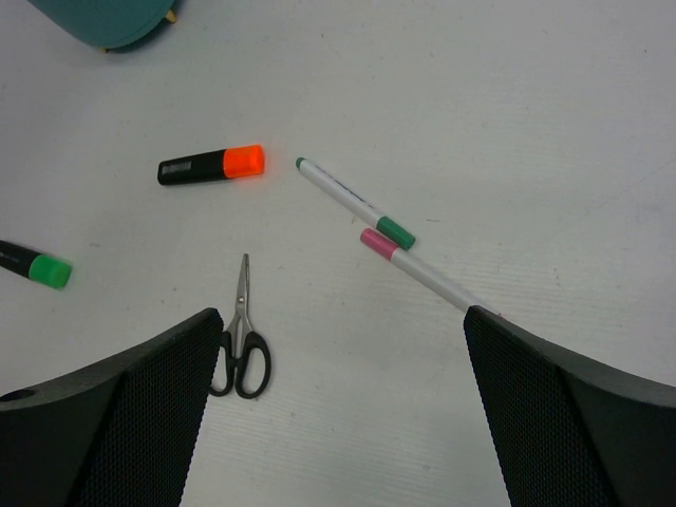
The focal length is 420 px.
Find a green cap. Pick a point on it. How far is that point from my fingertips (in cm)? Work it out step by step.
Where the fingertips would meet: at (342, 309), depth ≈ 14.9 cm
Green cap: at (50, 271), depth ≈ 38.6 cm
Ahead = object depth - fingertip depth = 38.6 - 14.9 = 23.7 cm
Right of the fingertips ≈ -27.7 cm
Down from the fingertips ≈ -0.7 cm
Straight-line distance = √(ahead² + right² + down²) = √(23.7² + (-27.7)² + (-0.7)²) = 36.5 cm
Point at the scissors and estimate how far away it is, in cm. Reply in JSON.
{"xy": [251, 340], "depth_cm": 33.2}
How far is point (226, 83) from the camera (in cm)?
40.3
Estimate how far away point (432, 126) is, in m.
0.338
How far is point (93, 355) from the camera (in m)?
0.372
